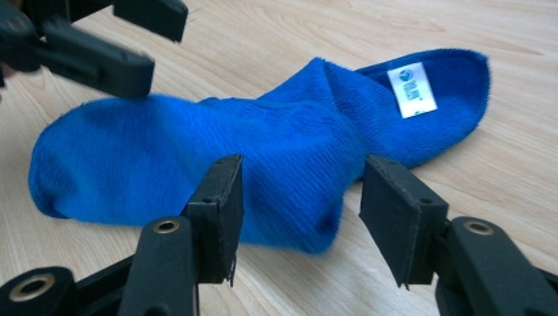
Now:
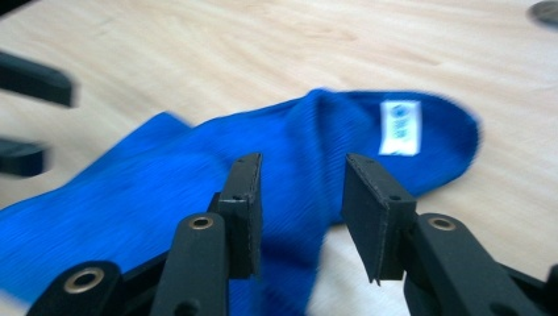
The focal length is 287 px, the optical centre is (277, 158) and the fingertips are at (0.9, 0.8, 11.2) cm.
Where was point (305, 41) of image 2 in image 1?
[392, 31]
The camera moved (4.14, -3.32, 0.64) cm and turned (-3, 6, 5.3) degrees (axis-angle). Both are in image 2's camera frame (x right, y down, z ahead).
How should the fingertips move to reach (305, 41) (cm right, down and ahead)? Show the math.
Match in image 1: (392, 31)
Lens distortion: small
Corrected for the turn = (392, 31) rotated by (3, -6, -5.3) degrees = (348, 9)
Disparity in x = 348 − 305 = 43 px
Pixels from centre = 348 − 277 = 71 px
Depth = (focal length × move right − pixels from centre × move ahead) / disparity = (287 × 4.14 − 71 × 0.64) / 43 = (1188.18 − 45.44) / 43 = 1142.74 / 43 = 26.6 cm
Right of the camera = (x − centre x) × depth / focal length = (305 − 277) × 26.6 / 287 = 2.6 cm
Down from the camera = (y − centre y) × depth / focal length = (41 − 158) × 26.6 / 287 = -10.8 cm
From the fingertips = (right, down, depth) − fingertips = (2.6, -10.8, 26.6) − (0.9, 0.8, 11.2) = (1.7, -11.6, 15.4) cm
Between the fingers? no
